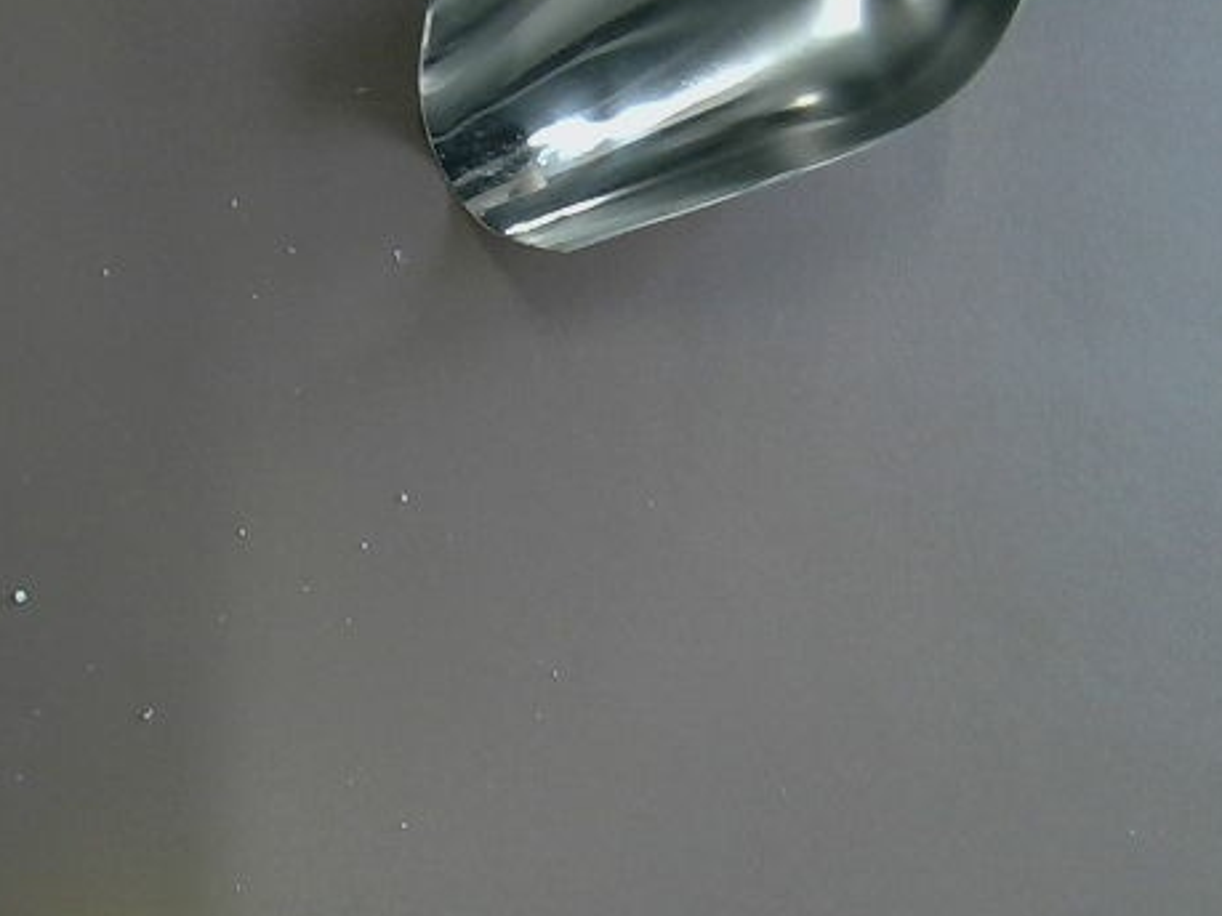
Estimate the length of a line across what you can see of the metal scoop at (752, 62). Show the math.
Physical size ~ 13.5 cm
Endpoints: (419, 62), (983, 62)
Apparent size = 983 - 419 = 564 px
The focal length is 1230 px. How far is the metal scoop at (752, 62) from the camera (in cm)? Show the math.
Depth = focal length * physical size / apparent size = 1230 * 13.5 / 564 = 29.4 cm
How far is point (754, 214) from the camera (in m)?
0.33
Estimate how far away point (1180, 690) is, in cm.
33.9
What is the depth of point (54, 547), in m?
0.32
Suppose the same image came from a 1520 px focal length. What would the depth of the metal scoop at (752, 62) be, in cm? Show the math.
Depth = focal length * physical size / apparent size = 1520 * 13.5 / 564 = 36.4 cm
